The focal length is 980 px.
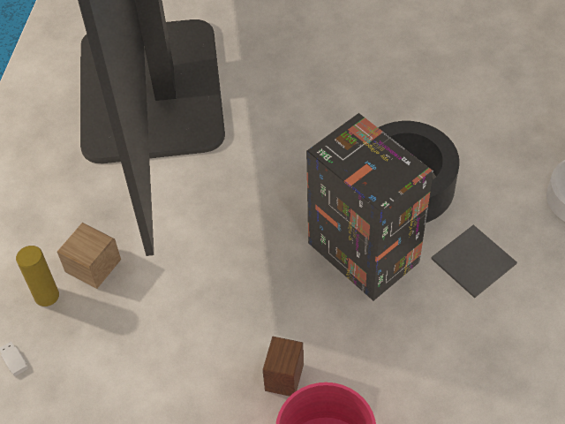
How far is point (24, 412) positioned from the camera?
0.972m

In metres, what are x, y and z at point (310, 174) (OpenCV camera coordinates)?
(0.028, -0.037, 0.971)

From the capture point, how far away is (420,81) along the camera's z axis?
121.4 centimetres

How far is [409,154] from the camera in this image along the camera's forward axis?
0.939 metres

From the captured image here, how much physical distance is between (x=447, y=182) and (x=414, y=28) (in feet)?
0.960

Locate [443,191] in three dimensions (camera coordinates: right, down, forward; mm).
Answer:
(174, -22, 1056)

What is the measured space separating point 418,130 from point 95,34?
1.572ft

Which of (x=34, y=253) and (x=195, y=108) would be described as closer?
(x=34, y=253)

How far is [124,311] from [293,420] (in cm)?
22.7

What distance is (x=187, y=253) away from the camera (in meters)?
1.075

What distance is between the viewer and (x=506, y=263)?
3.442 feet

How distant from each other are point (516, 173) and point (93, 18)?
0.587m

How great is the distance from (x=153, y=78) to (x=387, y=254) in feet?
1.232

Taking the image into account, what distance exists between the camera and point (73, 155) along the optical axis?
3.810ft

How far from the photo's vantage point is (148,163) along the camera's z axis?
102.3 cm

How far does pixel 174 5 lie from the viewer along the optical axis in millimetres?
1307

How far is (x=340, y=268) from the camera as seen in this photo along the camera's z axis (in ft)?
3.444

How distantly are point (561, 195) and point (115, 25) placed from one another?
1.696 feet

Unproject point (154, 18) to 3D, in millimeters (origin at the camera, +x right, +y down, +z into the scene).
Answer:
(-142, -213, 1089)
